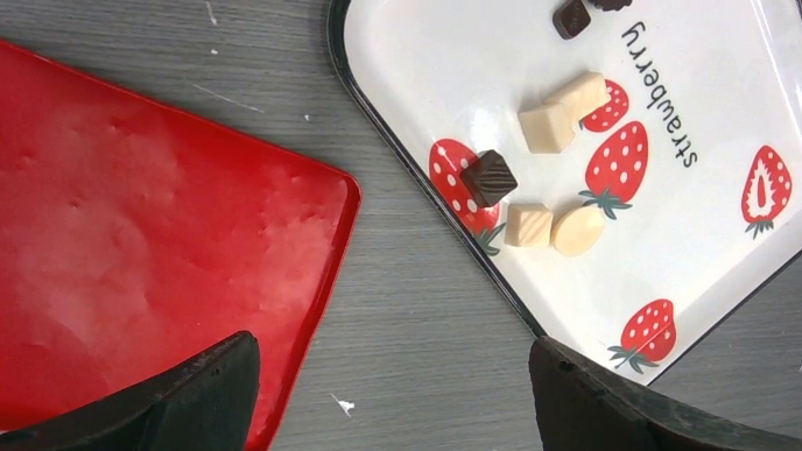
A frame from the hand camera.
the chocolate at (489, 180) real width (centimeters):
3
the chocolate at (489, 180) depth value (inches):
12
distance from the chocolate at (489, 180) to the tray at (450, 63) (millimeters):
70
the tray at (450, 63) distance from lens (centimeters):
29
